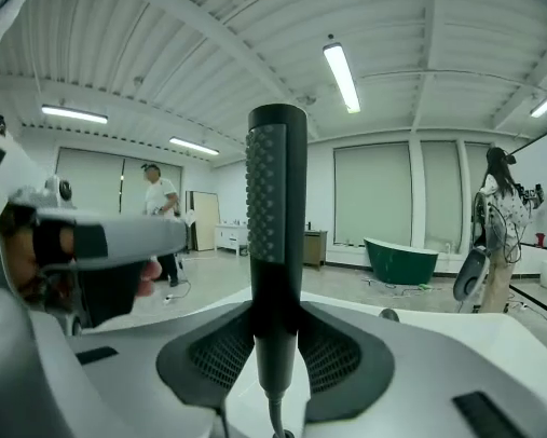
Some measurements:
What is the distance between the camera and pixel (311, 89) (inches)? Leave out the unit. 76.9
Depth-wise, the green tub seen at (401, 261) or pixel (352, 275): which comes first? green tub seen at (401, 261)
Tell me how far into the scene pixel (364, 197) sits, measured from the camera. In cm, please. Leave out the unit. 282.8
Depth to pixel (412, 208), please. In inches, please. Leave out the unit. 91.3
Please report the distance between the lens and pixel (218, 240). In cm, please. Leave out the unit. 467.4
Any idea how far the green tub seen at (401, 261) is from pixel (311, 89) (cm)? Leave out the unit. 289.9
